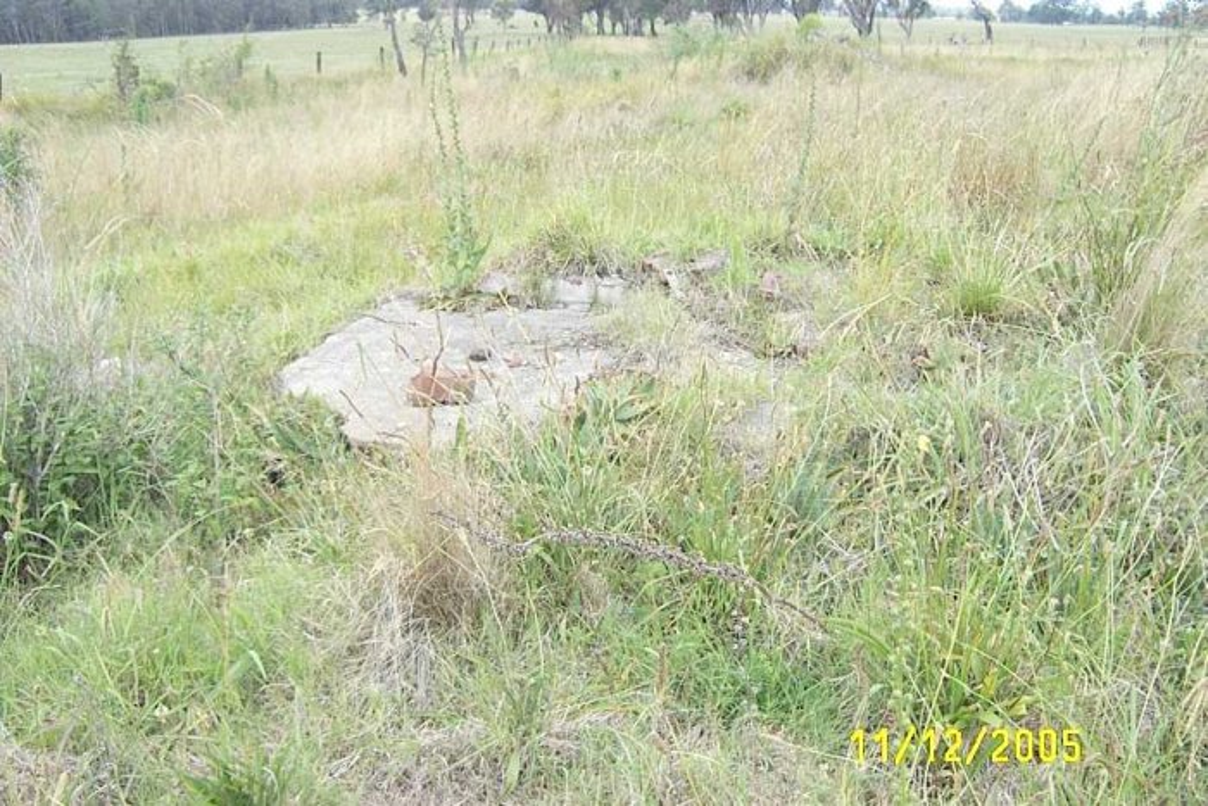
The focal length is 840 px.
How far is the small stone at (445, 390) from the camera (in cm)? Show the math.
Edge pixels: (406, 387), (475, 387)
True span ~ 22.3 cm
Span in the image = 475 - 406 = 69 px
Depth = focal length * true span / span in the image = 840 * 22.3 / 69 = 271.5 cm
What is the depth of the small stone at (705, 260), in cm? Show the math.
Edge pixels: (690, 273), (728, 254)
True span ~ 19.8 cm
Span in the image = sqrt((728 - 690)**2 + (273 - 254)**2) = 42 px
Depth = focal length * true span / span in the image = 840 * 19.8 / 42 = 396.0 cm
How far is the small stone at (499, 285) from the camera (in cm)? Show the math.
Edge pixels: (478, 284), (516, 287)
True span ~ 17.2 cm
Span in the image = sqrt((516 - 478)**2 + (287 - 284)**2) = 38 px
Depth = focal length * true span / span in the image = 840 * 17.2 / 38 = 380.2 cm
